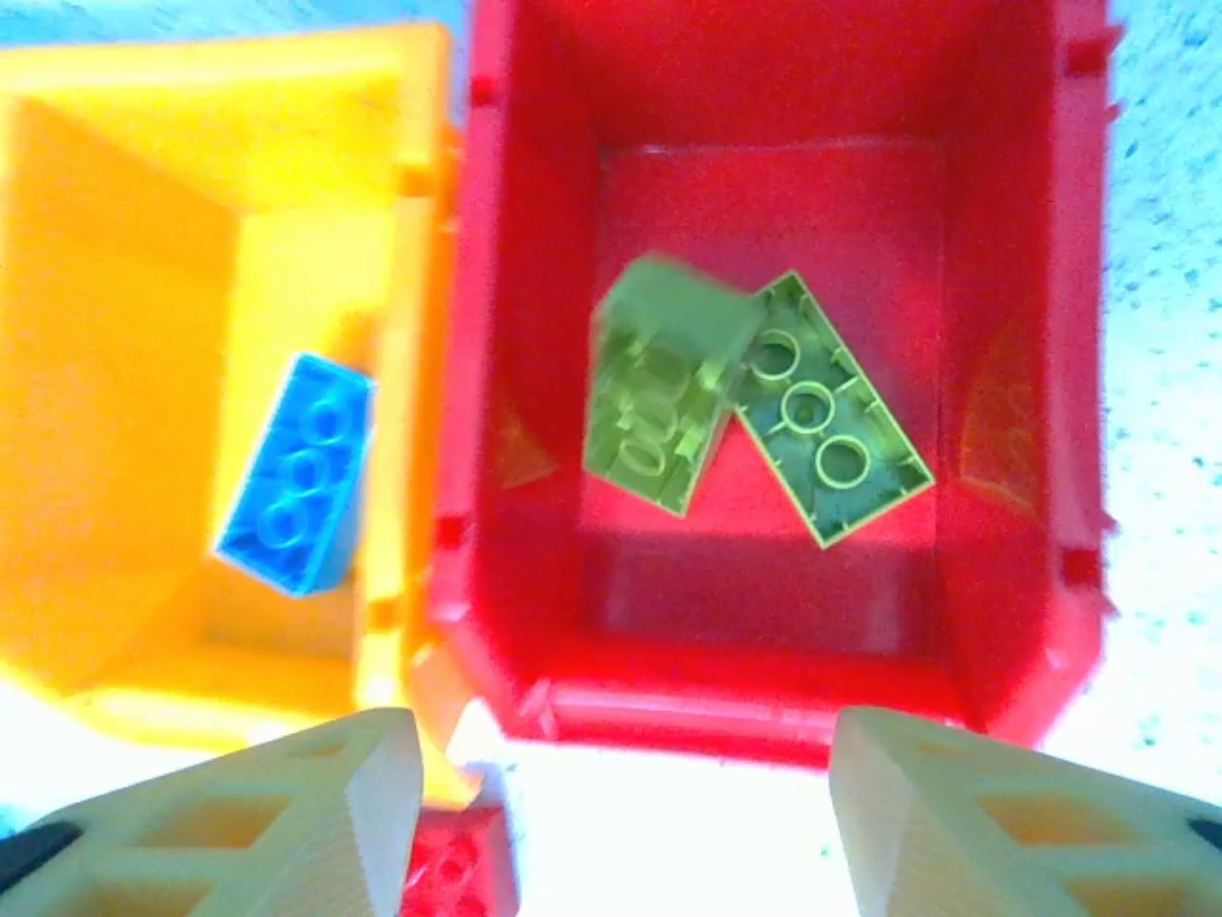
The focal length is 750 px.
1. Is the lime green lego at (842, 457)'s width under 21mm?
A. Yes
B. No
B.
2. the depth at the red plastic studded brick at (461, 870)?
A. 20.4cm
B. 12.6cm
A.
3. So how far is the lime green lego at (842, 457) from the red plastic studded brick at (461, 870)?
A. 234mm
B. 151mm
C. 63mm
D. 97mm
B.
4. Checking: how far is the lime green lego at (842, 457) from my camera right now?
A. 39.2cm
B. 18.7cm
B.
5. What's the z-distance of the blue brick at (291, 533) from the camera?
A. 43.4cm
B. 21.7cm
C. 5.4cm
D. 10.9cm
B.
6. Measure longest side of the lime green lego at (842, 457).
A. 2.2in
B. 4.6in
A.
